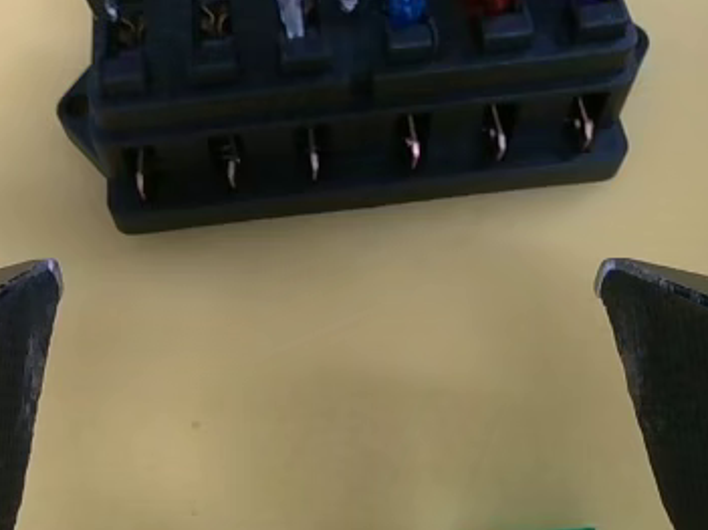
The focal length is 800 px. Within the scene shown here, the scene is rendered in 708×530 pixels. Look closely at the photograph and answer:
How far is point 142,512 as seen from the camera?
0.417ft

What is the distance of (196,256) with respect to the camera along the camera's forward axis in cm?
15.0

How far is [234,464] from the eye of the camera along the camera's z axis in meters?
0.132

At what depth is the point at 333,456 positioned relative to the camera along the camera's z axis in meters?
0.133

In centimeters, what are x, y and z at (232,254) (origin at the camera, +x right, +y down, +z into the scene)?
(-2.3, -0.2, 15.1)

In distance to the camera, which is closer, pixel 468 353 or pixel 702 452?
pixel 702 452

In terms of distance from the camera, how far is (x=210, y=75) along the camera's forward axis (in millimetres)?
126

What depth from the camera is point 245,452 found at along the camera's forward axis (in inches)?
5.23

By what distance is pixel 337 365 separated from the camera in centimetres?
14.0

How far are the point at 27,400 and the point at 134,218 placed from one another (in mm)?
58

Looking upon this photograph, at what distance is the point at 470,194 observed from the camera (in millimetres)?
149

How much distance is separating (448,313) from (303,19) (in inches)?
2.26

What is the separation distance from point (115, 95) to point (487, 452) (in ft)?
0.276

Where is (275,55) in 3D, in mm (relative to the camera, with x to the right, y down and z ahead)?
(-13, -35, 130)

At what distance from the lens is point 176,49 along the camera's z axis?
0.428 feet

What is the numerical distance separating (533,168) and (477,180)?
1.0 centimetres

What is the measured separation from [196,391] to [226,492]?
18 mm

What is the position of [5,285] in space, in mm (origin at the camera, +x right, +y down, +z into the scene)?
(-37, 2, 82)

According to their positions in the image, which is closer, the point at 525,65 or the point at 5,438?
the point at 5,438
